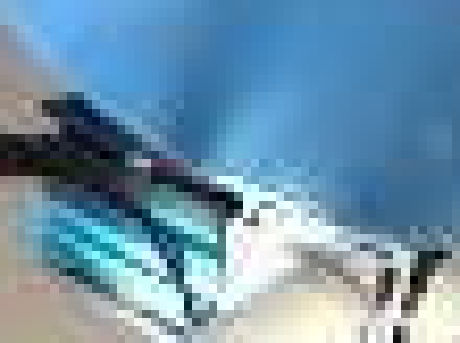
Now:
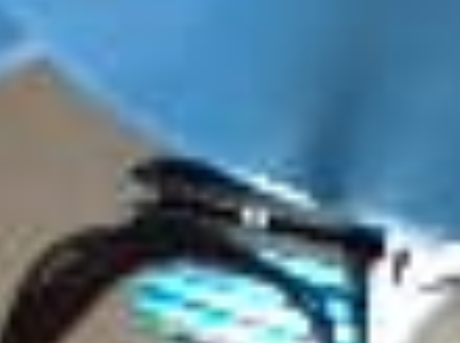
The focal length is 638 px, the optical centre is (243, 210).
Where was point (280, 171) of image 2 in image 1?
[155, 122]
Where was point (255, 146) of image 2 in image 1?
[125, 91]
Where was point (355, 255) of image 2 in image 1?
[213, 207]
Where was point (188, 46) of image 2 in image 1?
out of view
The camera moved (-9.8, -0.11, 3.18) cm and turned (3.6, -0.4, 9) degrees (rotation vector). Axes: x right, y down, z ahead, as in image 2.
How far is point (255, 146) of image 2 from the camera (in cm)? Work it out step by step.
Match in image 1: (125, 91)
Lens distortion: small
Without the rotation = (125, 91) rotated by (-3.6, 0.4, -9) degrees = (117, 151)
Parallax in x = 117 − 255 = -138 px
Pixels from centre = 117 − 243 = -126 px
Depth = (focal length × move right − pixels from centre × move ahead) / parallax = (638 × (-9.8) − (-126) × 3.18) / (-138) = (-6252.4 − (-400.68)) / (-138) = -5851.72 / (-138) = 42.4 cm
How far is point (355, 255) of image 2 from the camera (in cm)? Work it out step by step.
Match in image 1: (213, 207)
Lens distortion: small
Without the rotation = (213, 207) rotated by (-3.6, 0.4, -9) degrees = (220, 251)
Parallax in x = 220 − 355 = -135 px
Pixels from centre = 220 − 243 = -23 px
Depth = (focal length × move right − pixels from centre × move ahead) / parallax = (638 × (-9.8) − (-23) × 3.18) / (-135) = (-6252.4 − (-73.14)) / (-135) = -6179.26 / (-135) = 45.8 cm
